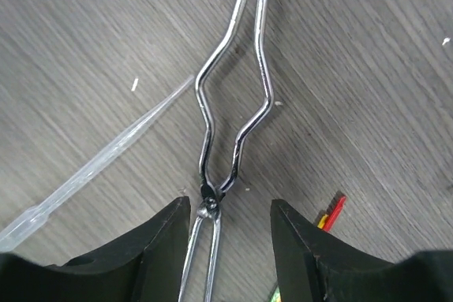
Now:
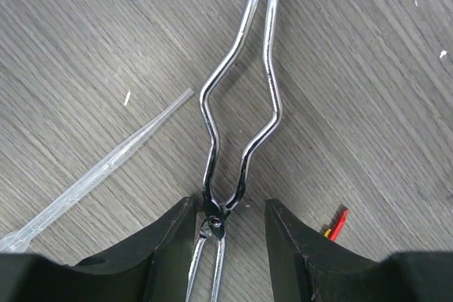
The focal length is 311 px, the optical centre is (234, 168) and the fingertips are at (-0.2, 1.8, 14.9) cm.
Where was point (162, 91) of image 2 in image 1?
[167, 78]
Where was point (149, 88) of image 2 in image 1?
[155, 75]
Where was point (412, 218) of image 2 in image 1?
[410, 206]
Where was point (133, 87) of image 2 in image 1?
[141, 73]
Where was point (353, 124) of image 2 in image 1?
[351, 111]
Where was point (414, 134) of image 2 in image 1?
[414, 122]
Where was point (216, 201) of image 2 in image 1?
[212, 184]
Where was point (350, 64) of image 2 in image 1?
[350, 51]
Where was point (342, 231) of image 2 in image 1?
[339, 217]
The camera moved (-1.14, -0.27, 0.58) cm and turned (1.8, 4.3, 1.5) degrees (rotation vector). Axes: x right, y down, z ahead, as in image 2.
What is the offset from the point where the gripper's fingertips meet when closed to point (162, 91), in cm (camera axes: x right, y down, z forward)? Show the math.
Same point in image 1: (167, 78)
Lens distortion: small
Without the rotation = (167, 78) rotated by (-1.8, -4.3, -1.5) degrees = (141, 89)
Disparity in x = 141 − 162 = -21 px
Pixels from centre = 141 − 234 = -93 px
Depth = (focal length × move right − pixels from centre × move ahead) / disparity = (311 × (-1.14) − (-93) × 0.58) / (-21) = (-354.54 − (-53.94)) / (-21) = -300.6 / (-21) = 14.3 cm
Right of the camera = (x − centre x) × depth / focal length = (162 − 234) × 14.3 / 311 = -3.3 cm
Down from the camera = (y − centre y) × depth / focal length = (91 − 168) × 14.3 / 311 = -3.5 cm
Offset = (right, down, depth) − fingertips = (-3.3, -3.5, 14.3) − (-0.2, 1.8, 14.9) = (-3.1, -5.3, -0.6) cm
Between the fingers? no
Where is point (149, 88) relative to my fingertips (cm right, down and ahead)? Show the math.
Same point in image 1: (155, 75)
Lens distortion: small
Without the rotation = (155, 75) rotated by (-1.8, -4.3, -1.5) degrees = (128, 86)
Disparity in x = 128 − 149 = -21 px
Pixels from centre = 128 − 234 = -106 px
Depth = (focal length × move right − pixels from centre × move ahead) / disparity = (311 × (-1.14) − (-106) × 0.58) / (-21) = (-354.54 − (-61.48)) / (-21) = -293.06 / (-21) = 14.0 cm
Right of the camera = (x − centre x) × depth / focal length = (149 − 234) × 14.0 / 311 = -3.8 cm
Down from the camera = (y − centre y) × depth / focal length = (88 − 168) × 14.0 / 311 = -3.6 cm
Offset = (right, down, depth) − fingertips = (-3.8, -3.6, 14.0) − (-0.2, 1.8, 14.9) = (-3.6, -5.4, -0.9) cm
Between the fingers? no
